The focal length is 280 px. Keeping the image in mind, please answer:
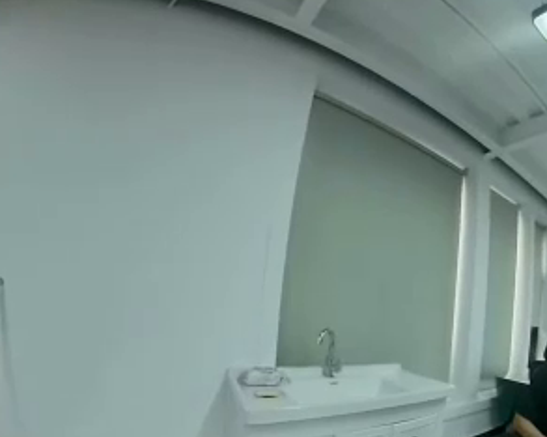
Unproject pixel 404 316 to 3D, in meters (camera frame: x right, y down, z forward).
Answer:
(0.891, 0.674, 1.762)

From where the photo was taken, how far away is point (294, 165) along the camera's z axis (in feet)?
5.255

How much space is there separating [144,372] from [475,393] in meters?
2.362

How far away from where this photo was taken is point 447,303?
1902mm

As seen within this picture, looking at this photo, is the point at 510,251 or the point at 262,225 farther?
the point at 510,251

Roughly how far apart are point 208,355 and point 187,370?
113mm

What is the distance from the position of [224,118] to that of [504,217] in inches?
106.60

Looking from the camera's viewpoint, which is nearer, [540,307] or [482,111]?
[482,111]

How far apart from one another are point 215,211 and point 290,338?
0.779 m

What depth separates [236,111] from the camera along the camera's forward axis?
1.584m

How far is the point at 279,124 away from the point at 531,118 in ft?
6.671

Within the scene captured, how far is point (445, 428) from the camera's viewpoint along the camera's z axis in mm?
1408

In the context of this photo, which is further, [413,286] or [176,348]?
[413,286]

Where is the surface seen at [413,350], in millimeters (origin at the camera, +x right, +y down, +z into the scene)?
(971, 941, 1718)

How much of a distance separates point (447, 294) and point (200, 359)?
6.104 ft

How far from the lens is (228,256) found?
4.572ft

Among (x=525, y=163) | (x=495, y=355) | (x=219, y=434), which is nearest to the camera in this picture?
(x=219, y=434)

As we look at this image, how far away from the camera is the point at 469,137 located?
2153mm

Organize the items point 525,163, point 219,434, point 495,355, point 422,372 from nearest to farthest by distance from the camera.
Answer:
point 219,434 < point 422,372 < point 495,355 < point 525,163

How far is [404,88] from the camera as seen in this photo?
1.841 metres

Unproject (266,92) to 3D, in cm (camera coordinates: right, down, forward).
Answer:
(-7.0, -69.1, 166.1)

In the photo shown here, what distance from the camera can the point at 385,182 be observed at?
6.467 feet

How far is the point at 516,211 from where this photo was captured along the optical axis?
95.58 inches
